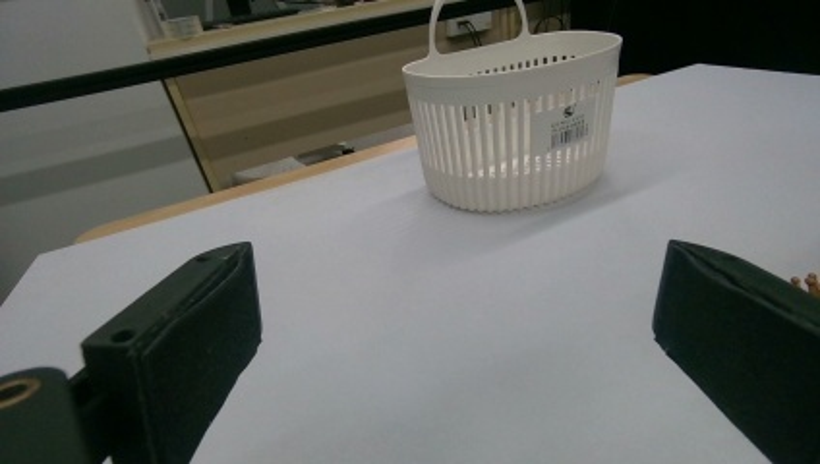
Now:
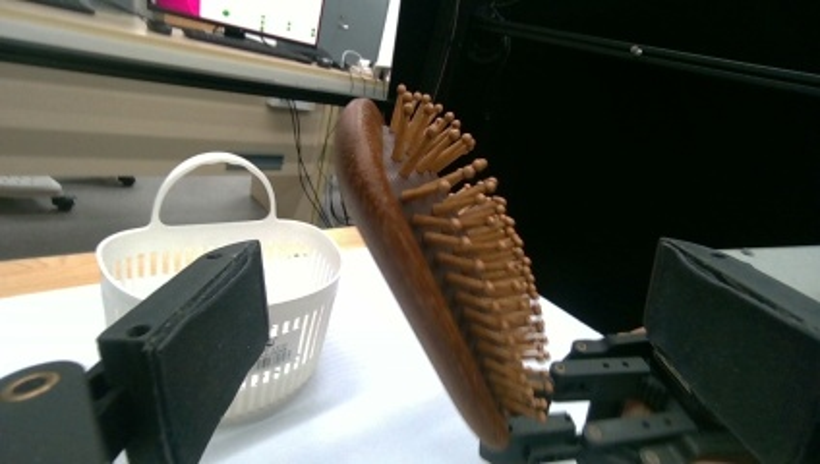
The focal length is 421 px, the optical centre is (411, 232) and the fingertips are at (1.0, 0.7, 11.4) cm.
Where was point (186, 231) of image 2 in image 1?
[457, 56]
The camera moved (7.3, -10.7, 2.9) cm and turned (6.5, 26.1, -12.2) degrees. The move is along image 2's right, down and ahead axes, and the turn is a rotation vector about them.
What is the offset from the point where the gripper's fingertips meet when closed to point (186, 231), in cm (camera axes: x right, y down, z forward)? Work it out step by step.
Same point in image 1: (457, 56)
Lens distortion: small
Without the rotation = (457, 56) rotated by (-6.5, -26.1, 12.2) degrees = (295, 98)
Disparity in y = 98 - 231 = -133 px
Pixels from centre = 98 - 232 = -134 px
Depth = (focal length * move down - pixels from centre * move ahead) / disparity = (421 * (-10.7) - (-134) * 2.9) / (-133) = (-4504.7 - (-388.6)) / (-133) = -4116.1 / (-133) = 30.9 cm
Right of the camera = (x - centre x) * depth / focal length = (186 - 411) * 30.9 / 421 = -16.5 cm
Down from the camera = (y - centre y) * depth / focal length = (231 - 232) * 30.9 / 421 = -0.1 cm
Offset = (right, down, depth) - fingertips = (-16.5, -0.1, 30.9) - (1.0, 0.7, 11.4) = (-17.5, -0.8, 19.5) cm
Between the fingers? no
